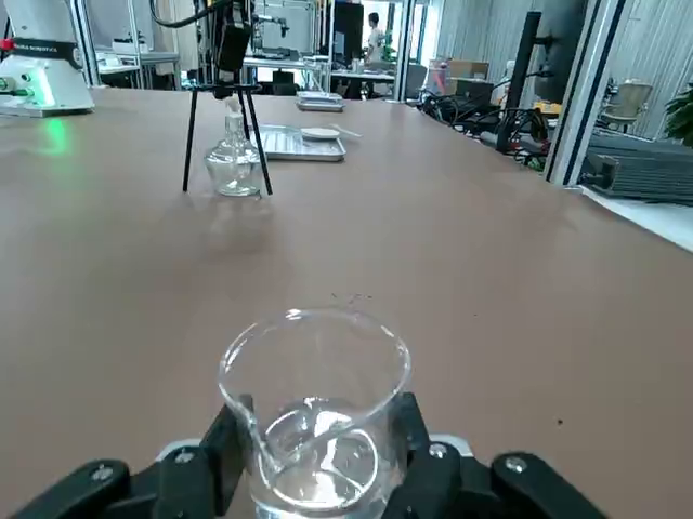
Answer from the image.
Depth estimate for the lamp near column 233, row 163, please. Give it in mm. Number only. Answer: 502
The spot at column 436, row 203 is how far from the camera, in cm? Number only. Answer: 56.1
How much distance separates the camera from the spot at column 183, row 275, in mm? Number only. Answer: 342
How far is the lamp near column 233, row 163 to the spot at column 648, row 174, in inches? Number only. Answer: 25.4
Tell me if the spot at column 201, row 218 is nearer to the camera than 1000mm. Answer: yes
